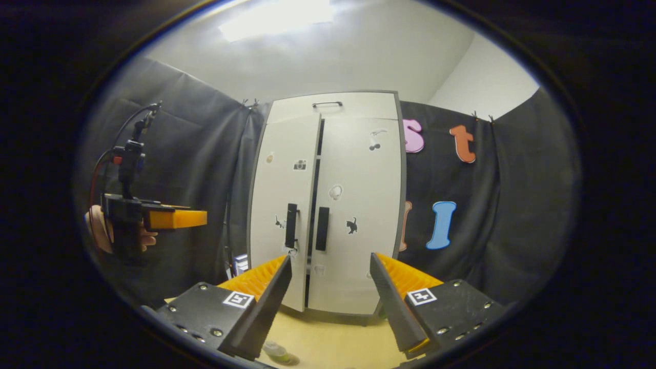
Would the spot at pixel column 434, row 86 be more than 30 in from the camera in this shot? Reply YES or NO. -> YES
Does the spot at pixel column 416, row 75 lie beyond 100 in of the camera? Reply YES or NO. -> NO
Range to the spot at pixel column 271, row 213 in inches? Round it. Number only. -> 21
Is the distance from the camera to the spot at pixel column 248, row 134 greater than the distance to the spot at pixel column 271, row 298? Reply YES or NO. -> YES
